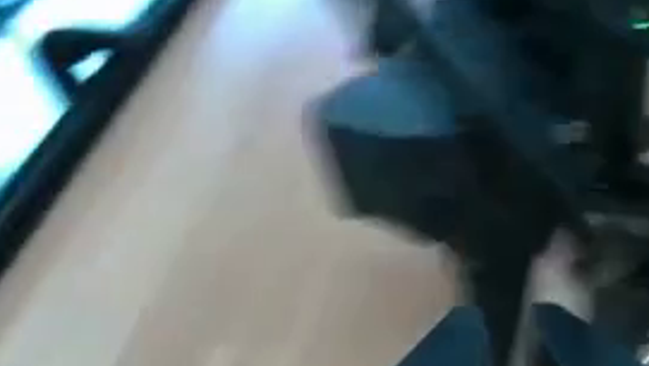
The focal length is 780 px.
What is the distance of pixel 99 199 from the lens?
1.515ft

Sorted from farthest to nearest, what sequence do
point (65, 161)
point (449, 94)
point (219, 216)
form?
1. point (65, 161)
2. point (219, 216)
3. point (449, 94)

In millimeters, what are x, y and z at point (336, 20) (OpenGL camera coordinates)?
(10, 108, -525)

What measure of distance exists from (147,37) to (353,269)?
0.903 feet

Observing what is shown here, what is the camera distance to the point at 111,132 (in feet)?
1.674

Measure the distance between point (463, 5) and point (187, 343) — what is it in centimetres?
22.4

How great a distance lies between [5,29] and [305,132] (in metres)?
2.717

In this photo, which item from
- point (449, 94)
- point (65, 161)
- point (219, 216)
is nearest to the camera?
point (449, 94)

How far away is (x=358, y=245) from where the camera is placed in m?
0.369

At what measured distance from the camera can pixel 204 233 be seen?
41.1cm

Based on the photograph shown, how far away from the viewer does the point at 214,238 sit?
0.406m

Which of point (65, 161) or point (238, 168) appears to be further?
point (65, 161)

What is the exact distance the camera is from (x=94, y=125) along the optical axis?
51.0cm

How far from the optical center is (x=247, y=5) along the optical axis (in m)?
0.580

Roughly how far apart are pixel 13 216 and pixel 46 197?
23mm

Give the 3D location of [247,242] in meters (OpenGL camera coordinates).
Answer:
(-0.037, -0.030, -0.395)

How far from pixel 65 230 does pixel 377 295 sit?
19.9 cm

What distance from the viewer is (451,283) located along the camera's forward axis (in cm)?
33.3

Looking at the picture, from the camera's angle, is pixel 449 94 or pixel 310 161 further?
pixel 310 161

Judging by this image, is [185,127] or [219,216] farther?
[185,127]

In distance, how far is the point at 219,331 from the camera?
1.178 ft

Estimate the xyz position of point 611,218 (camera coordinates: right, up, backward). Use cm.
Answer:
(7.7, -1.0, -20.0)
